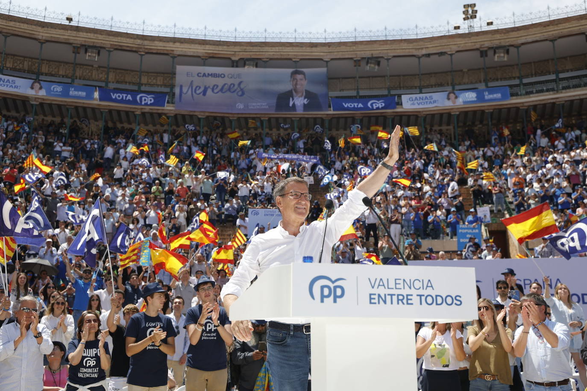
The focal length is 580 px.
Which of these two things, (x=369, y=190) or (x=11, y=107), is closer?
(x=369, y=190)

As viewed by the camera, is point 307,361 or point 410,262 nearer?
point 307,361

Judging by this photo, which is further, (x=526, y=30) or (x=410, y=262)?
(x=526, y=30)

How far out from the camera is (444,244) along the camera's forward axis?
18.5 meters

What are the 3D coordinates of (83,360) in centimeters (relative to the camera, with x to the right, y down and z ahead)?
(-243, 190, 666)

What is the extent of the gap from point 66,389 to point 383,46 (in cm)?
2779

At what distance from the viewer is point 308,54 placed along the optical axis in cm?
3181

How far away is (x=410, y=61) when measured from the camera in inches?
1276

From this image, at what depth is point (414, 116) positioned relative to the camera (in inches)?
1232

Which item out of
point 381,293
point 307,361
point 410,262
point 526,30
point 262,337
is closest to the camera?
point 381,293

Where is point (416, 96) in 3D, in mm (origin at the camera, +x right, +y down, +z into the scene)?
(6401, -5176, 30047)

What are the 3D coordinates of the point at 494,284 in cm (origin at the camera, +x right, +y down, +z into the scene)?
(398, 177, 1141)

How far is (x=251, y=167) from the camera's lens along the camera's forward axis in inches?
1033

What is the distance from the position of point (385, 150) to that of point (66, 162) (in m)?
14.5

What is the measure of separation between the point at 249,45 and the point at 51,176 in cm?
1553

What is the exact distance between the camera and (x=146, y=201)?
65.4ft

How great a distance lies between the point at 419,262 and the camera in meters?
11.7

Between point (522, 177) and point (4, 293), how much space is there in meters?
17.8

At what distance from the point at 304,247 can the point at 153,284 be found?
386 centimetres

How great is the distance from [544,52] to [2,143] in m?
27.4

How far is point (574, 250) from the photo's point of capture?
1073 cm

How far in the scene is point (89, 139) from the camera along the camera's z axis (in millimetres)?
29891

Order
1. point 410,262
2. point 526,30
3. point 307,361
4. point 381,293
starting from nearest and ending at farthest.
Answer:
point 381,293, point 307,361, point 410,262, point 526,30
